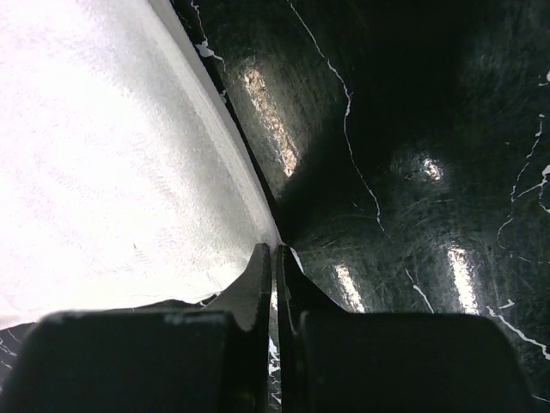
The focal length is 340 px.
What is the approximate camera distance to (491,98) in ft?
0.327

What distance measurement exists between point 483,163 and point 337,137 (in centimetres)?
4.9

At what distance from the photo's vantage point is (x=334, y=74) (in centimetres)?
10.8

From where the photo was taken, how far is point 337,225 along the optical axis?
0.140 metres

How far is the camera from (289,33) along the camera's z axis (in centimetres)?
10.4

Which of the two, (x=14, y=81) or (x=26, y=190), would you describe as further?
(x=26, y=190)

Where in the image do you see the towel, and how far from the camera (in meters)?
(113, 164), 0.152 meters

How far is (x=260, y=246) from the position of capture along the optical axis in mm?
144

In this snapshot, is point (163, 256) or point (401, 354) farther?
point (163, 256)

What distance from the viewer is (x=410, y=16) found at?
0.094m

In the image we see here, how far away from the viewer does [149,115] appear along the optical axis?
0.134 m

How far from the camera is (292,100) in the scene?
11.6cm

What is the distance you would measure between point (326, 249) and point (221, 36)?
93 mm

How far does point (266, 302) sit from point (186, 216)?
0.281 feet

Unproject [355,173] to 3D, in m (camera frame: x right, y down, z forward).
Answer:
(0.029, -0.014, 0.125)

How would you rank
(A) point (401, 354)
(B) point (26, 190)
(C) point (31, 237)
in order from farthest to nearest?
(C) point (31, 237) → (B) point (26, 190) → (A) point (401, 354)

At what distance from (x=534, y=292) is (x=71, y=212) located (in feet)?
0.708

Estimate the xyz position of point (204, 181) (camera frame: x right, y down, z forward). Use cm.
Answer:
(-3.2, -1.2, 14.7)
